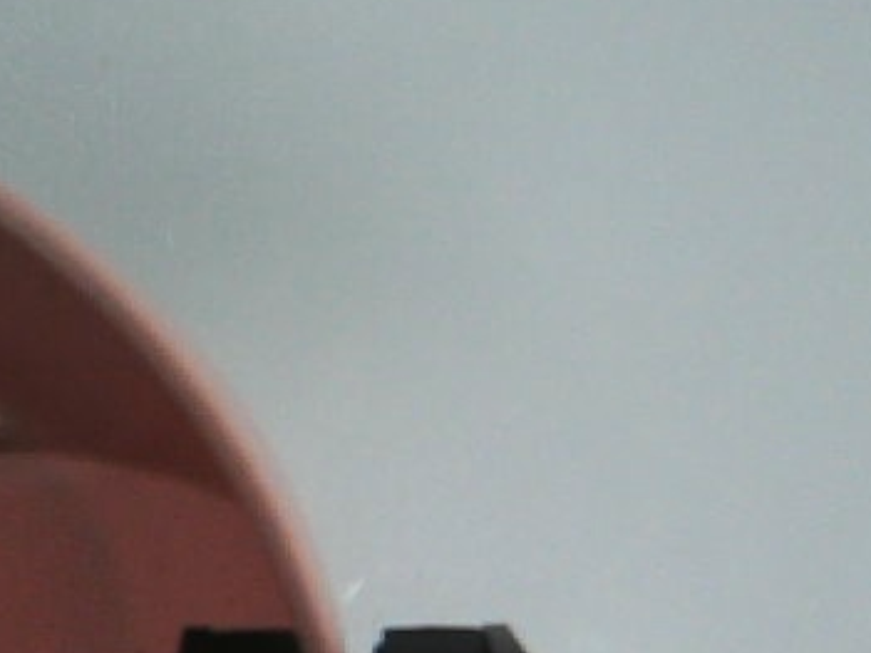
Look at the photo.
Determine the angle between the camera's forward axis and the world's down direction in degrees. 8
